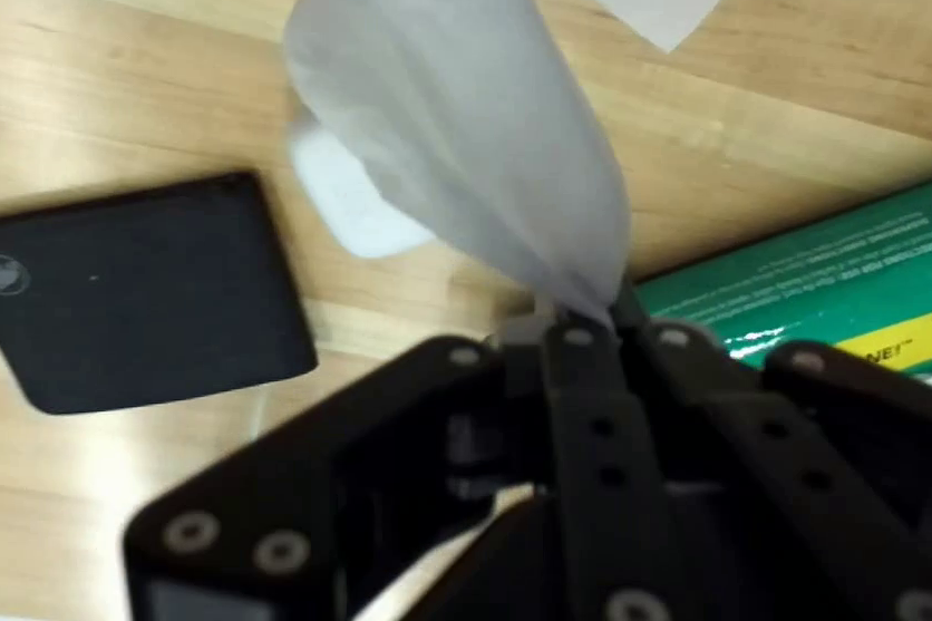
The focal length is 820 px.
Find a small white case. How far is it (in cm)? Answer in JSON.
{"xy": [351, 204], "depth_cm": 26.3}
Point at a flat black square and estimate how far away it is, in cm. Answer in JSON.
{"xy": [135, 298], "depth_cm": 30.3}
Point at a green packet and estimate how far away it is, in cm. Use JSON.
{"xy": [892, 258], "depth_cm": 27.8}
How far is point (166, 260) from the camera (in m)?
0.294
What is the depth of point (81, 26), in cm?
25.5
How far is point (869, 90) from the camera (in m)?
0.281
